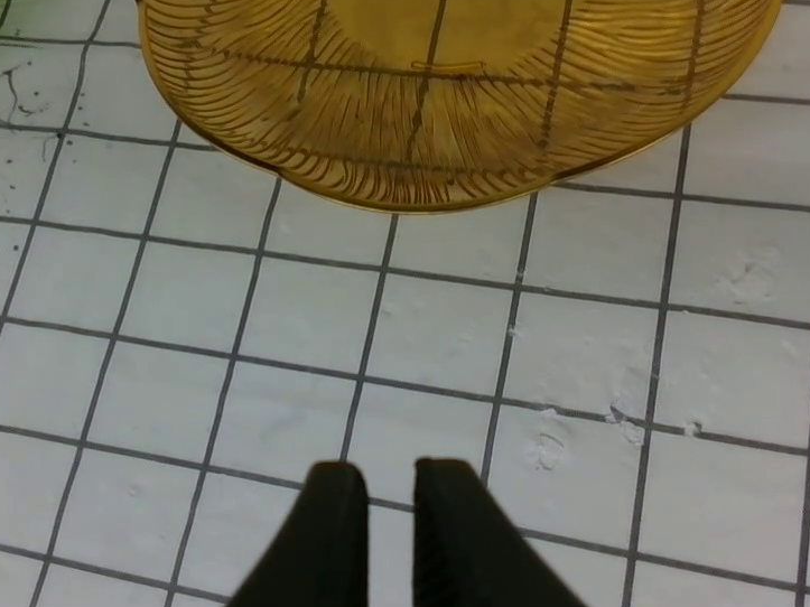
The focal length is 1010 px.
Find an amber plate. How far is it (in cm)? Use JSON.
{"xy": [448, 22], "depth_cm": 39.3}
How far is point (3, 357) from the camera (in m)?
0.387
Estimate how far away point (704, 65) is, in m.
0.350
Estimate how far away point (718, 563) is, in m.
0.308
